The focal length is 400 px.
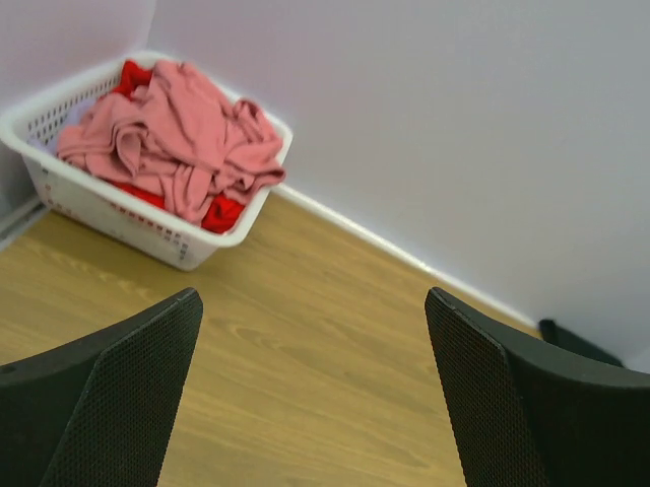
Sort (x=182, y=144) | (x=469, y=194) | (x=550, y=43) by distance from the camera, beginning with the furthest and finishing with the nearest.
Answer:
(x=469, y=194)
(x=550, y=43)
(x=182, y=144)

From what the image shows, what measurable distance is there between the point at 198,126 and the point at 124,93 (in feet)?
0.41

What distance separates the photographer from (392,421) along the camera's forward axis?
1.661 ft

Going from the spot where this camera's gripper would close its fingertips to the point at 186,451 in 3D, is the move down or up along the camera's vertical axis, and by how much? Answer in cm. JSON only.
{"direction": "down", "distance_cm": 17.0}

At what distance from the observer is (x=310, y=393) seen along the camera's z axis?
47.5cm

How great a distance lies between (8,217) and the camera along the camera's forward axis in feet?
1.43

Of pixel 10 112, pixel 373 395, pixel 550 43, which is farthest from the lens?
pixel 550 43

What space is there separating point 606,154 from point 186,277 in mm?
678

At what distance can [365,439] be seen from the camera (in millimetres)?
468

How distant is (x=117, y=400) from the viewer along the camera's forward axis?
0.303 ft

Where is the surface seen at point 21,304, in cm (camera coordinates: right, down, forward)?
(-29.5, 5.5, 38.0)

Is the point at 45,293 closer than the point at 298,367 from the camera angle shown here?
Yes

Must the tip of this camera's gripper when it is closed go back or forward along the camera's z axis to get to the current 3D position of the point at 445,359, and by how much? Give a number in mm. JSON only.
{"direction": "back", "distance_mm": 20}

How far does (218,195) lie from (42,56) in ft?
0.73

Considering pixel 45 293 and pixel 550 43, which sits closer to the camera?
pixel 45 293

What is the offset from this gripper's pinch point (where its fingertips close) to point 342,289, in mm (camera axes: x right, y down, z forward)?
(30, 47, 483)

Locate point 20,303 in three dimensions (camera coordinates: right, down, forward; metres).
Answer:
(-0.296, 0.054, 0.380)

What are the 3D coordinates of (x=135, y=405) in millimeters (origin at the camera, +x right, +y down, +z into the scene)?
(-49, 40, 100)

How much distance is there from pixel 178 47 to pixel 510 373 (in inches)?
27.61

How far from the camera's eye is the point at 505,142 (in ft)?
2.14

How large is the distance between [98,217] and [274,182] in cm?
21.3

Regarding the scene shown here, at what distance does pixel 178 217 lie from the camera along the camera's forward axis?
17.51 inches

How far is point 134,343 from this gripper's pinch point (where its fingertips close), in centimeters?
6.5

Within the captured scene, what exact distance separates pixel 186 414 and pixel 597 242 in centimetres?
76.3

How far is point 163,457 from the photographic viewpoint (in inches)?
4.65

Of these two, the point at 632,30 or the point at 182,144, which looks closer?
the point at 182,144

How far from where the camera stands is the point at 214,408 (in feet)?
1.33
